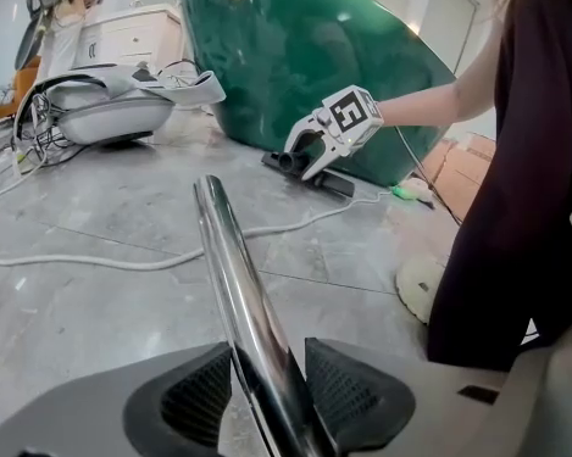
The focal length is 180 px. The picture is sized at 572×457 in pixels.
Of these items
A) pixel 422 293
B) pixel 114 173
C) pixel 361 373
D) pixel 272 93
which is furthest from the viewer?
pixel 272 93

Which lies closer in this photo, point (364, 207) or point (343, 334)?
point (343, 334)

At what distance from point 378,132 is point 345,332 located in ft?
2.201

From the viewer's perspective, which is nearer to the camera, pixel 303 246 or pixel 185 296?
pixel 185 296

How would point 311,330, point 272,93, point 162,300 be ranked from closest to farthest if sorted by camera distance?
point 162,300 < point 311,330 < point 272,93

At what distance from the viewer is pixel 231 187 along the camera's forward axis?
0.355 m

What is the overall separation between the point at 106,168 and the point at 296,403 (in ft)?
1.670

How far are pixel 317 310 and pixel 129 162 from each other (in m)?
0.489

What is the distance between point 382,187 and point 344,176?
9.19 inches

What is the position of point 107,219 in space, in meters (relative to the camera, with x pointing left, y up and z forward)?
(0.247, 0.020, 0.192)

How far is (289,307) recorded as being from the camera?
0.185 m

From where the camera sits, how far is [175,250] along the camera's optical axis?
195mm

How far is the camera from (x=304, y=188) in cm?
46.0

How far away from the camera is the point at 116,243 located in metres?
0.171

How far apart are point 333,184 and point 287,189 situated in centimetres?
11.4

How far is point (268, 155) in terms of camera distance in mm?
480

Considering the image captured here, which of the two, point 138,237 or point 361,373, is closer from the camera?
point 361,373

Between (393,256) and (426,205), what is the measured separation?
34.50 inches

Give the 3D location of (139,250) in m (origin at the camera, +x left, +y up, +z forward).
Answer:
(0.170, -0.022, 0.176)

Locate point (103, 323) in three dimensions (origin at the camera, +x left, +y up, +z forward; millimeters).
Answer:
(160, -80, 103)

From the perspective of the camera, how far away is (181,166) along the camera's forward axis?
0.377m

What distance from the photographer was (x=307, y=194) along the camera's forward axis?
43.6 centimetres

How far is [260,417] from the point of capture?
68 millimetres
